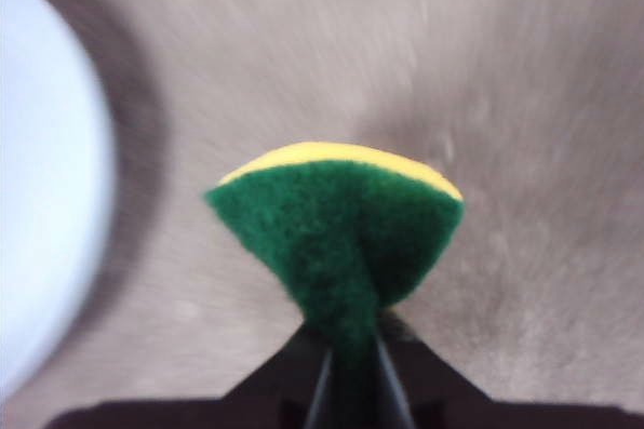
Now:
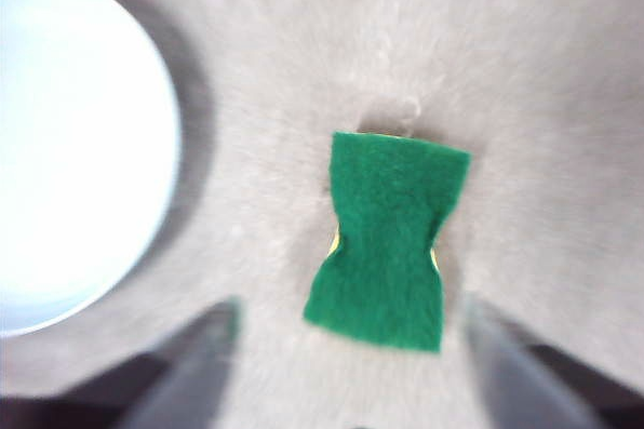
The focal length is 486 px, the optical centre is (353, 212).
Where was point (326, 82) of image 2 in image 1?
[325, 107]
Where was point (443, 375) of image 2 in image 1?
out of view
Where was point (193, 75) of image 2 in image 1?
[143, 90]
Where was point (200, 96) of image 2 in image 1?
[150, 120]
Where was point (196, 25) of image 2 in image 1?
[150, 23]
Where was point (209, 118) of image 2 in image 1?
[160, 150]
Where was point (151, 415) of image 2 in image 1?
on the gripper
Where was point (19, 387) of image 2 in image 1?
out of view
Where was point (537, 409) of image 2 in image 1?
on the gripper
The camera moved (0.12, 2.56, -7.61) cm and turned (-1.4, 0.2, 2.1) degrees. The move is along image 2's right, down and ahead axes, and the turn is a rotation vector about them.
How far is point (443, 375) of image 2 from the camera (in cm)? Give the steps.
Same point in image 1: out of view, so can't triangulate
Estimated depth ≈ 25.3 cm
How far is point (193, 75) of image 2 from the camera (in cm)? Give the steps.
Same point in image 1: (143, 90)
Lens distortion: small
With the camera's turn undone = (143, 90) rotated by (1.4, -0.2, -2.1) degrees = (135, 85)
Shift in x = 135 - 193 = -58 px
Pixels from centre = 135 - 353 = -218 px
Depth = (focal length · move right - pixels from centre · move ahead) / shift = (486 · 0.12 - (-218) · (-7.61)) / (-58) = (58.32 - 1658.98) / (-58) = -1600.66 / (-58) = 27.6 cm
